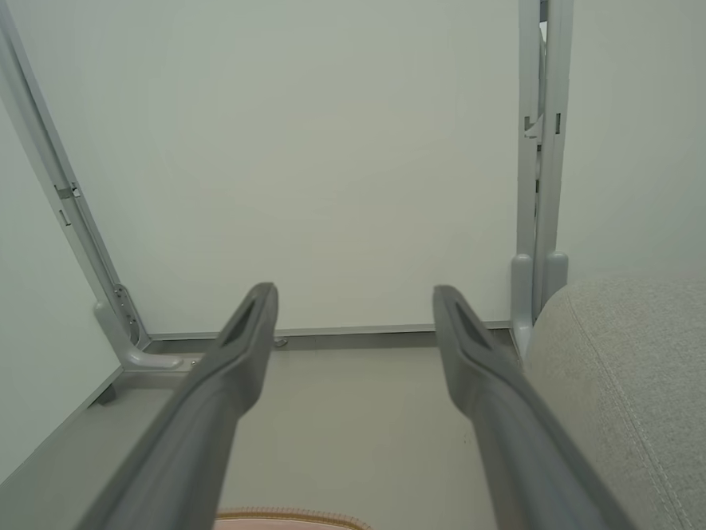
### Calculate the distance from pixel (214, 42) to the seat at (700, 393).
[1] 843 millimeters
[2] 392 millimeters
1

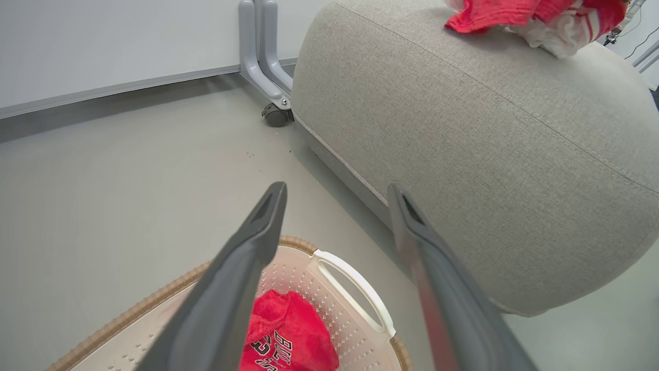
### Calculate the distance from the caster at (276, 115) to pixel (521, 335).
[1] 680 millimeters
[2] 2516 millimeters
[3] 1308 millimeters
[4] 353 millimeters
1

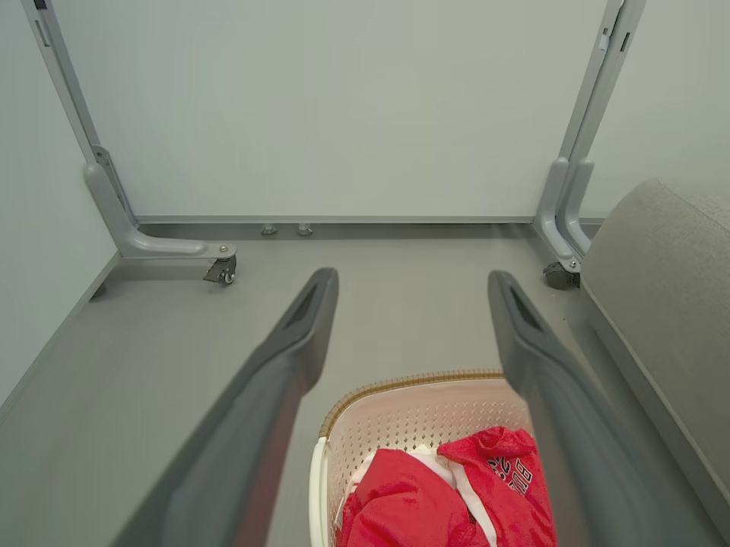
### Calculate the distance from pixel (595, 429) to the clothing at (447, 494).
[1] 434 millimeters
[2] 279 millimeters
1

